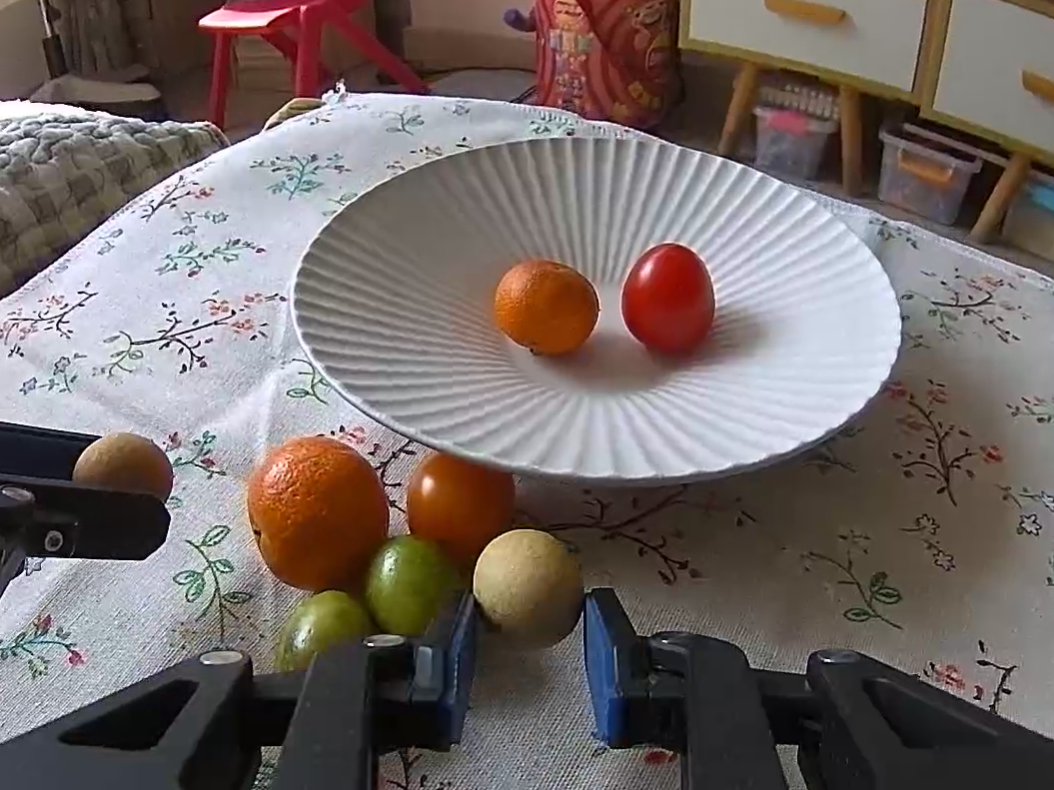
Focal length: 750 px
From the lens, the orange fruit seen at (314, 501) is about 18.2 cm away.
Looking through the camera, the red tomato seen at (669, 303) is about 24.8 cm away.
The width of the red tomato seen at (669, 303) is 3.3 cm.
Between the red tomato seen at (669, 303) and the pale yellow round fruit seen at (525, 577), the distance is 14.5 cm.
